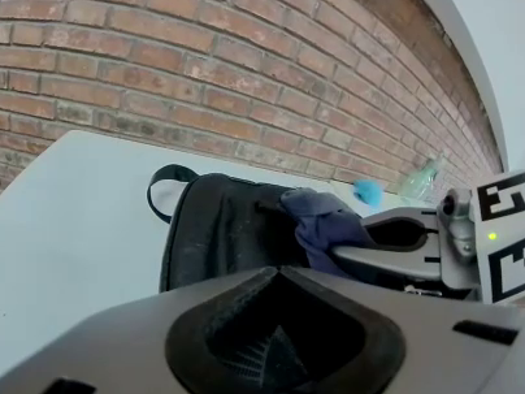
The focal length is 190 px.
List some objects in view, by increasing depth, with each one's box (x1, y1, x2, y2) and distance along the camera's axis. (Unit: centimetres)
black backpack: [147, 165, 308, 293]; 18.9 cm
blue crumpled object: [353, 179, 383, 208]; 65.2 cm
clear green plastic bottle: [399, 153, 446, 205]; 81.6 cm

